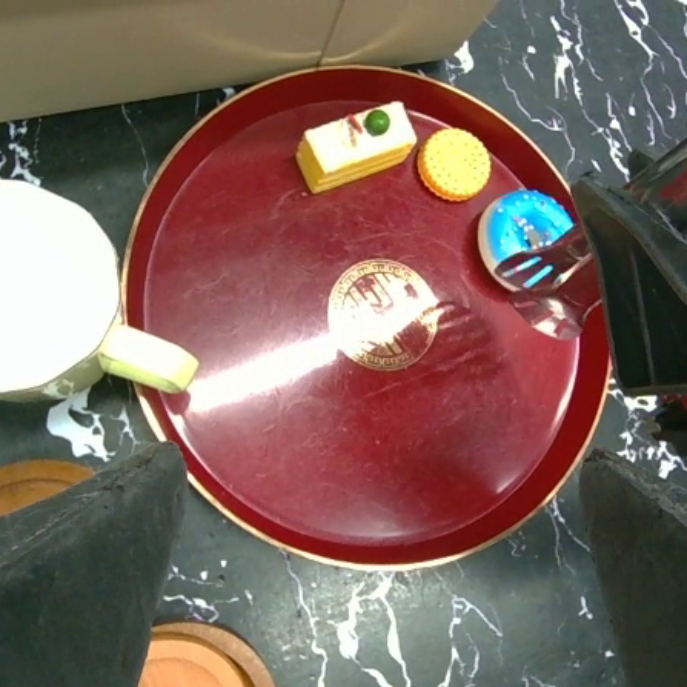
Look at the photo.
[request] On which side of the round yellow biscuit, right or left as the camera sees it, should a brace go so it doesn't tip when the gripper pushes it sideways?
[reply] right
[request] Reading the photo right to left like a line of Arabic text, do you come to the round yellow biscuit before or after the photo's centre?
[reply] before
